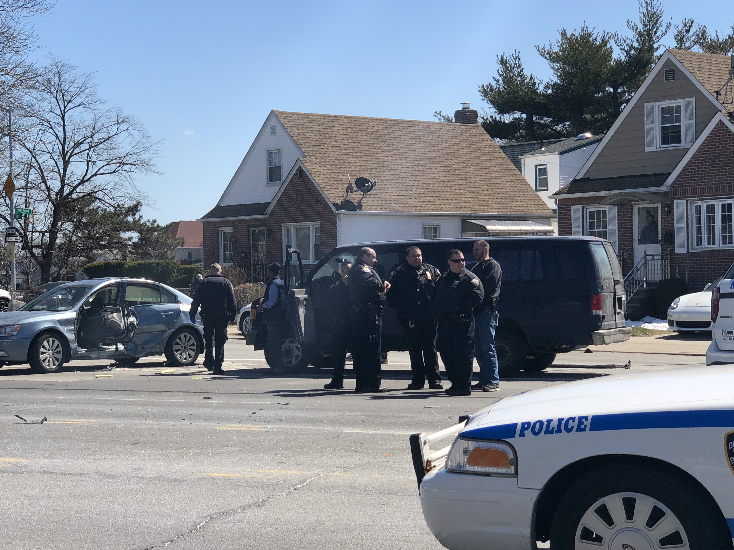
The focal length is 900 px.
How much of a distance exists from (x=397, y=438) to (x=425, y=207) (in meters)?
25.6

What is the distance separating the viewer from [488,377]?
11469 mm

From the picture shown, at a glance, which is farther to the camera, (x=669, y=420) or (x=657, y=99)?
(x=657, y=99)

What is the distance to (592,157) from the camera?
28391 mm

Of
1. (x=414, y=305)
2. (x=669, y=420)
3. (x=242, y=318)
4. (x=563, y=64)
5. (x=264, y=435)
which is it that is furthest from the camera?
(x=563, y=64)

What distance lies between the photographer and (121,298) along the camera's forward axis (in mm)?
15727

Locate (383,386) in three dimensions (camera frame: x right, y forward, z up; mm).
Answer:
(223, 12500, -1543)

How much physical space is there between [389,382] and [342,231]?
1929 centimetres

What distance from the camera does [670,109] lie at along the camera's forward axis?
2689 centimetres

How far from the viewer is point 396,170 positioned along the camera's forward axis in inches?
1375

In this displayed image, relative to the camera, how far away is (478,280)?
428 inches

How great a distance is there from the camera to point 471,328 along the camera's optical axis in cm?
1076

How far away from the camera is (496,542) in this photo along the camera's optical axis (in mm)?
4020

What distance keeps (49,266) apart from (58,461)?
31981 millimetres

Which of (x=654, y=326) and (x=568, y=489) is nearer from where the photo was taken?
(x=568, y=489)

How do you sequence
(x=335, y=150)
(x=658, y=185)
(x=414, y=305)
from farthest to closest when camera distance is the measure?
(x=335, y=150), (x=658, y=185), (x=414, y=305)

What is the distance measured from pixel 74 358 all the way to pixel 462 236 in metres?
20.2

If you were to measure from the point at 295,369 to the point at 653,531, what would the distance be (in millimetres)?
10894

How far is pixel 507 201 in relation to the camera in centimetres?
3581

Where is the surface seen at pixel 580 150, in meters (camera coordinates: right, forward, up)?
(10.62, 44.88, 6.18)

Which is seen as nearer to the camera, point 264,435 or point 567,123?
point 264,435

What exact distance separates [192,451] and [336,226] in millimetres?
24494

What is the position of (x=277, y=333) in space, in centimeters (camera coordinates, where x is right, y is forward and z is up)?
(-139, 1407, -91)
